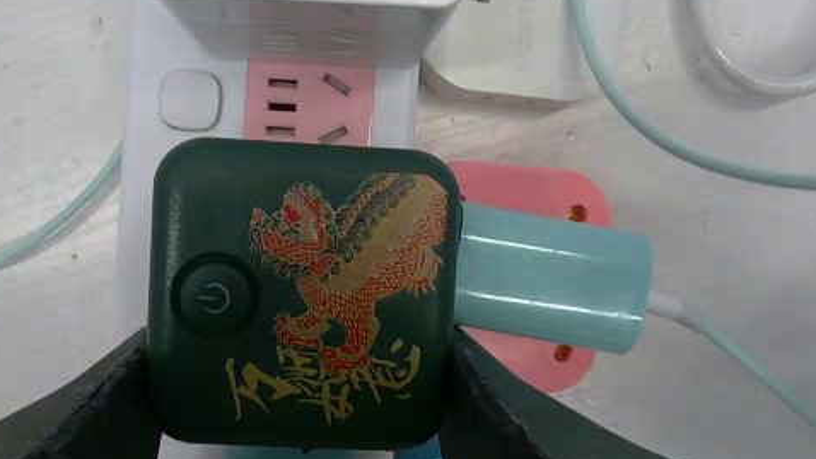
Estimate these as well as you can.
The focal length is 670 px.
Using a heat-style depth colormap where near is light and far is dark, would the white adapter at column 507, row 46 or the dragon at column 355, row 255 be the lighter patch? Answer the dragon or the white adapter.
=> The dragon
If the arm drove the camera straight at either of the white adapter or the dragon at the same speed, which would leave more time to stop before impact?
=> The white adapter
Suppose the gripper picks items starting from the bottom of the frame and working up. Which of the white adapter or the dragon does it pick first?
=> The dragon
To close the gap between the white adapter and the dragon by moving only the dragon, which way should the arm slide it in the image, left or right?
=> Right
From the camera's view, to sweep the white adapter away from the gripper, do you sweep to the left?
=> No
